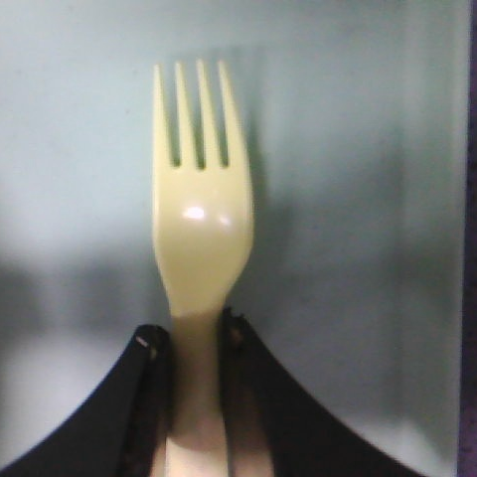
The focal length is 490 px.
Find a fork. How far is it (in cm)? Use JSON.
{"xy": [202, 201], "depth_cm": 11.3}
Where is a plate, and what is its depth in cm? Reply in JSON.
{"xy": [10, 111], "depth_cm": 12.3}
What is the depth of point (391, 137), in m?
0.117
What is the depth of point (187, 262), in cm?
11.3
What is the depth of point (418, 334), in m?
0.122
